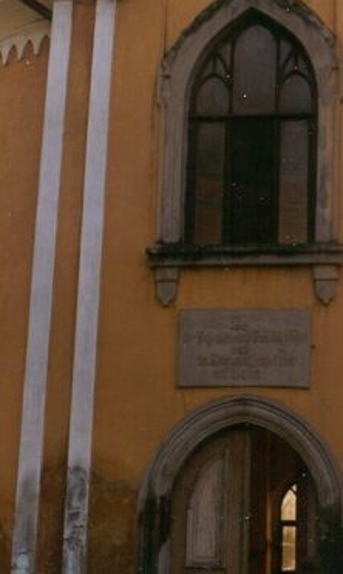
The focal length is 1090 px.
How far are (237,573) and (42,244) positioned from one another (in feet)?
10.8

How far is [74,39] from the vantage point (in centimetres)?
1003

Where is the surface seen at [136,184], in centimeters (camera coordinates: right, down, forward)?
(-30, -90, 961)

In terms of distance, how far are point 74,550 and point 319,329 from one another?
2.69 metres

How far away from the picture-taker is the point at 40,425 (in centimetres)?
940

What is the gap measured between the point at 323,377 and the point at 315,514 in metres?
1.12

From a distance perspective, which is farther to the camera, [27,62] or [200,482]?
[27,62]

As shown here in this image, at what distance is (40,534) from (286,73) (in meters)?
4.53

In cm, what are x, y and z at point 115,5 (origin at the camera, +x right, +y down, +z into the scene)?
(-51, -257, 996)

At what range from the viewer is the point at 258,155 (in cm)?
962

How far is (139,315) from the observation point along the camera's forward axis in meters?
9.36

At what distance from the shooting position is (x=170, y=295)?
30.6ft

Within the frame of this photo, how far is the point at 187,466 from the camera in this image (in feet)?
30.3

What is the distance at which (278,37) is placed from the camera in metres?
9.75

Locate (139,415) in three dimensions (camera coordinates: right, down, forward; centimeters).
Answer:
(-26, 108, 920)

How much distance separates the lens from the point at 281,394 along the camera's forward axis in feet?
29.5

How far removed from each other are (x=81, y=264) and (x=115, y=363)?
2.99 feet

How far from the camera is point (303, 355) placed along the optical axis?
354 inches

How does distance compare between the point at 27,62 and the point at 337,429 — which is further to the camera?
the point at 27,62

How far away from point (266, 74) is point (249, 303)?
213cm
